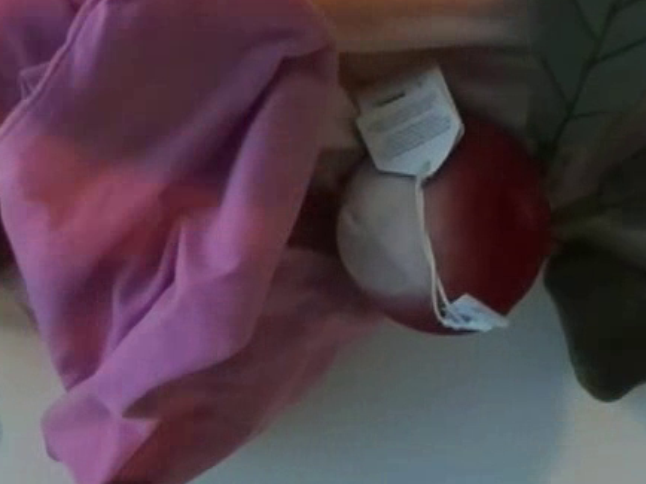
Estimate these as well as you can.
Prompt: More than 2cm wide: is that true of the white tag at (410, 121)? (Y/N)
Response: Y

